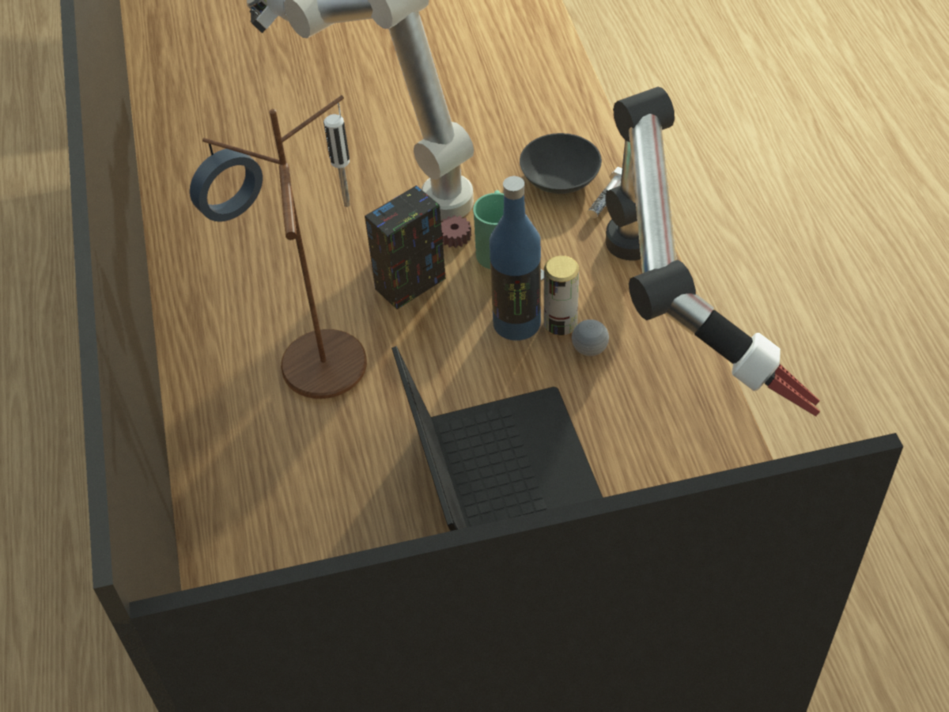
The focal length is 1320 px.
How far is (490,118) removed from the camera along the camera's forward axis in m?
2.413

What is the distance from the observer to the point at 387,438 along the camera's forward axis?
6.461 feet

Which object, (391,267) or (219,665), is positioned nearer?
(219,665)

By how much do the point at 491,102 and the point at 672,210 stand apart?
0.980 metres

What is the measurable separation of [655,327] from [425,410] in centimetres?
41.2

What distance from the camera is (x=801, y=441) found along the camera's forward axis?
2846mm

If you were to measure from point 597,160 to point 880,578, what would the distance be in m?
1.039

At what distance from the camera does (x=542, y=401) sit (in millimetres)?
1986

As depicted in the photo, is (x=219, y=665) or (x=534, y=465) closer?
(x=219, y=665)

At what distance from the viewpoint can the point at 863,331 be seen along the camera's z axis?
3032 millimetres

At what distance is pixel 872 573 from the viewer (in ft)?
8.656

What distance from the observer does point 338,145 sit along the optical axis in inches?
69.58

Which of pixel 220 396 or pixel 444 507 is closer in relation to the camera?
pixel 444 507

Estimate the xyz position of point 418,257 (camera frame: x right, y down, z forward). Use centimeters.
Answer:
(-8.8, -15.5, 208.3)

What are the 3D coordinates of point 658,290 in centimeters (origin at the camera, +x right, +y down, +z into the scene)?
(24.7, -8.8, 178.0)

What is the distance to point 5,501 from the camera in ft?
9.278

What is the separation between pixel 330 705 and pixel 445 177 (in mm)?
919
